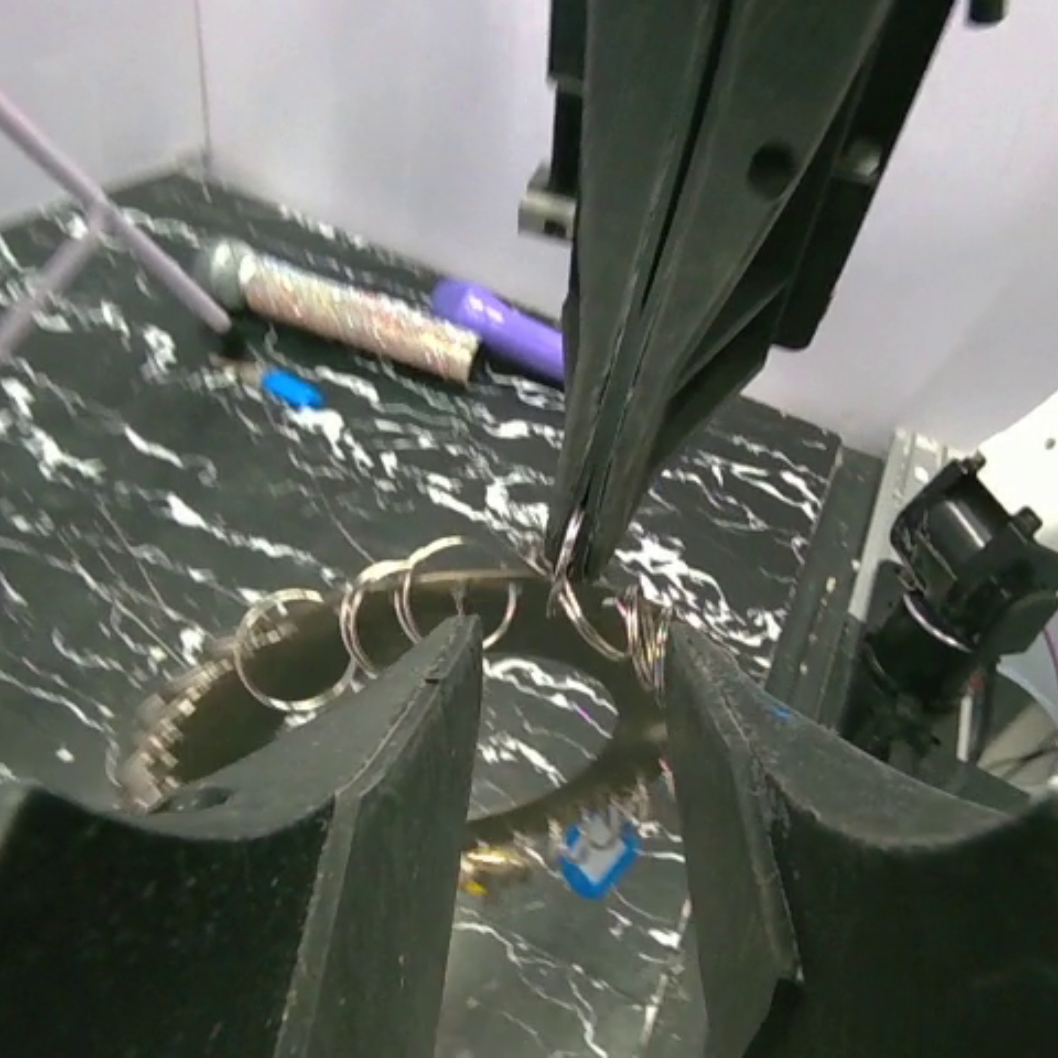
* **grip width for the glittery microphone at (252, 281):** 44 mm.
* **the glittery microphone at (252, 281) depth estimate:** 662 mm.
